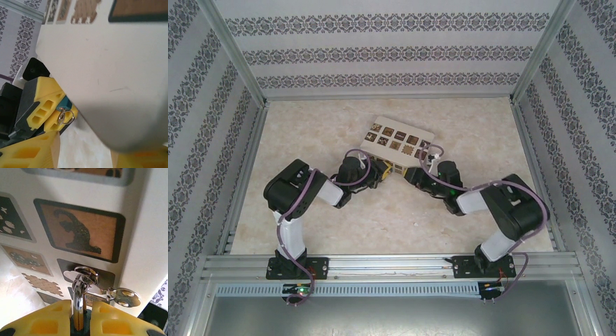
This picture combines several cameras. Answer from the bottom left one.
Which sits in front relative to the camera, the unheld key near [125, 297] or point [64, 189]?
point [64, 189]

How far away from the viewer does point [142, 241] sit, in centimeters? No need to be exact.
6

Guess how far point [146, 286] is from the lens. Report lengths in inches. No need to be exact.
3

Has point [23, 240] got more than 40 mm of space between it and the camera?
yep

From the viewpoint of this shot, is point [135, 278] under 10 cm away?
yep

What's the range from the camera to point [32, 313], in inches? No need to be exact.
3

